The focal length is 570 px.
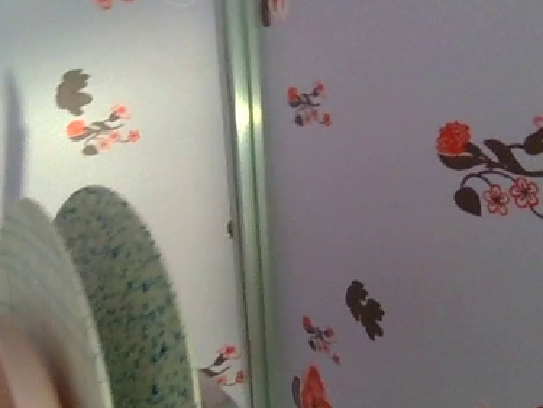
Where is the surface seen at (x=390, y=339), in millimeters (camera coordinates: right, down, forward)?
(104, 119, 491)

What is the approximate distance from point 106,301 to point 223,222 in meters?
0.304

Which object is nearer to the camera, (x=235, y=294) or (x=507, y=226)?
(x=507, y=226)

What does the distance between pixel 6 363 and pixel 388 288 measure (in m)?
0.305

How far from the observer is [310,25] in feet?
1.635

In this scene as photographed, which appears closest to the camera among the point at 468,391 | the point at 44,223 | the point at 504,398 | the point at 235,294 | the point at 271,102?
the point at 44,223

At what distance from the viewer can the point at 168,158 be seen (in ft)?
1.958

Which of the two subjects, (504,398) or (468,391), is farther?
(468,391)

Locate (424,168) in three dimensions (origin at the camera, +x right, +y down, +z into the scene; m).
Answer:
(0.112, -0.026, 0.413)

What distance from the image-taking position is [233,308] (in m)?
0.690

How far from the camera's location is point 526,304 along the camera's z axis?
1.169ft

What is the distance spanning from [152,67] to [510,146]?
0.357m

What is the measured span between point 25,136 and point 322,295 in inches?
12.82

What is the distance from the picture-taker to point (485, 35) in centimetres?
34.4

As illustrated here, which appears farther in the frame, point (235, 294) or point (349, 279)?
point (235, 294)

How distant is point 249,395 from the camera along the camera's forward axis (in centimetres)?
72.6

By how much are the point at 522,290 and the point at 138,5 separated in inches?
16.47

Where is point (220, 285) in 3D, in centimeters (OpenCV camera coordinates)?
(-6.0, 9.8, 67.1)

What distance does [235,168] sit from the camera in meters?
0.617

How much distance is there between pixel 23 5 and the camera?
0.495 m

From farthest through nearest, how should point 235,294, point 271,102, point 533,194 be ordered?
1. point 235,294
2. point 271,102
3. point 533,194

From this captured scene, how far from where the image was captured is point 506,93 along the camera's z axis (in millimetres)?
340

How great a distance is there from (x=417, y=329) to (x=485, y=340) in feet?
0.228
